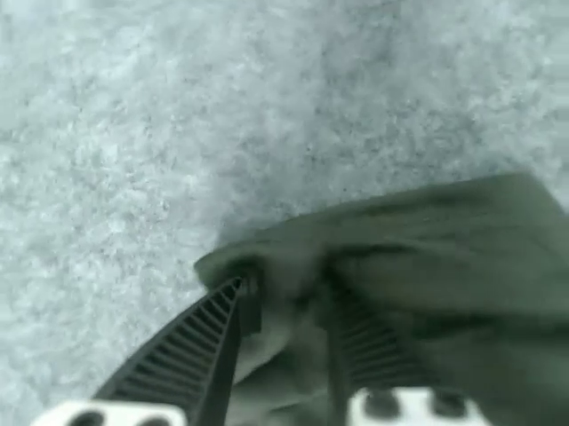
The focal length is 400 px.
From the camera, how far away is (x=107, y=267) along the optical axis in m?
0.142

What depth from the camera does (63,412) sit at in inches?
2.79

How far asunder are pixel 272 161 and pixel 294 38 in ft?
0.133

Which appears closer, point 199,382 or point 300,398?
point 199,382

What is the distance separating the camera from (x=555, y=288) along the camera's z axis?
0.118m

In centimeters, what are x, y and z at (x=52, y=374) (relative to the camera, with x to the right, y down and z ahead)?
(-8.4, 5.9, 14.6)

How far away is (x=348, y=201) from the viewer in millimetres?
132

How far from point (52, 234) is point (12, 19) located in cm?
7.8

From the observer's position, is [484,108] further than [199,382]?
Yes

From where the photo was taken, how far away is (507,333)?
12.0 cm

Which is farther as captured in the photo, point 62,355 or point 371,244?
point 62,355

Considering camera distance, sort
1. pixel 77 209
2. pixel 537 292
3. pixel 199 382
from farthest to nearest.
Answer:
1. pixel 77 209
2. pixel 537 292
3. pixel 199 382

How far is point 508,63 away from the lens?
126 millimetres

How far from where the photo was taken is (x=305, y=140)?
133 mm

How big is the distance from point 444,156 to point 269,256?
0.065 m

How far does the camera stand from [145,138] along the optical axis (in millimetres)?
138

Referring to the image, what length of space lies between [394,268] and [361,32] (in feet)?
0.250

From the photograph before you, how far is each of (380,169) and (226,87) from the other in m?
0.058

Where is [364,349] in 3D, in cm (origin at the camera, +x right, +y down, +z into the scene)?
(1.9, 3.1, 9.3)

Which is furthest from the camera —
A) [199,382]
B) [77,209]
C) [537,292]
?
[77,209]

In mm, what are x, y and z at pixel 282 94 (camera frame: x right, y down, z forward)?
(0, -39, 133)

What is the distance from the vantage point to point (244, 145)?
13.5 centimetres

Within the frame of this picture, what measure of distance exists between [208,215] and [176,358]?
0.056 meters
